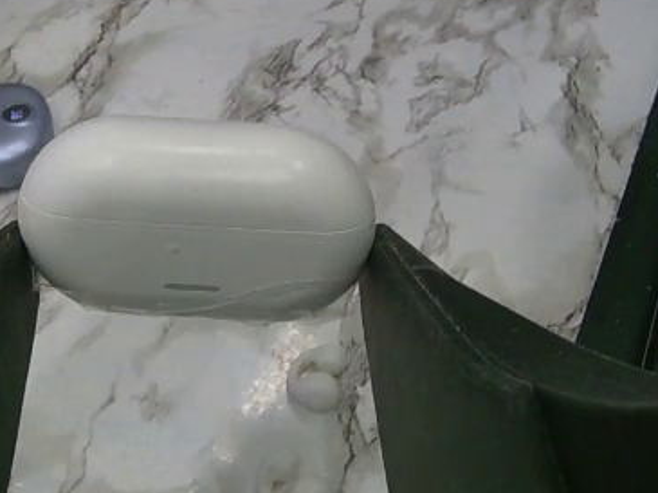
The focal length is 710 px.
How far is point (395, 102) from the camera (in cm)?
41.7
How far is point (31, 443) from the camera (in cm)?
27.7
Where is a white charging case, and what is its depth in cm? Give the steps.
Position in the image: (161, 217)
Endpoints: (18, 209), (373, 227)
Apparent size = √((373 − 18)² + (227 − 209)²) = 355 px
Physical size ≈ 6.4 cm
Depth = focal length × physical size / apparent size = 710 × 6.4 / 355 = 12.8 cm
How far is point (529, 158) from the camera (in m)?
0.39
